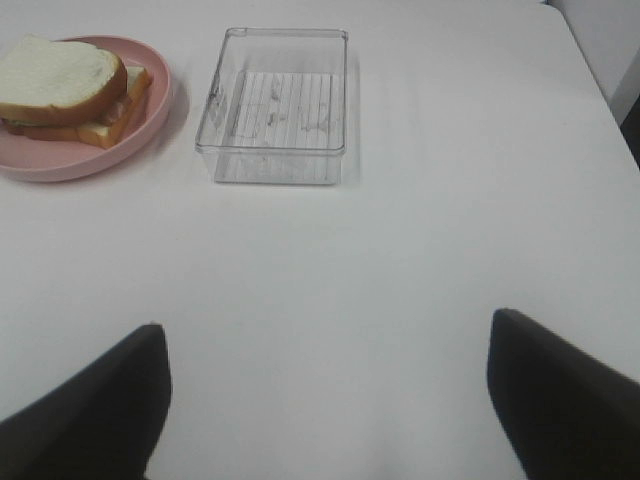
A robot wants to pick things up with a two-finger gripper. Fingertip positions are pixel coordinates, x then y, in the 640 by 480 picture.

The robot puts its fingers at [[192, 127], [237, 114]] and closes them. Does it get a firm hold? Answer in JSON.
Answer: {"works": true}

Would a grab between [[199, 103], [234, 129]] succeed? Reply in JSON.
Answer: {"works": false, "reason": "slips"}

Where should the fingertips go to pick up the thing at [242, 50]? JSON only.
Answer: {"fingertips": [[192, 99], [246, 93]]}

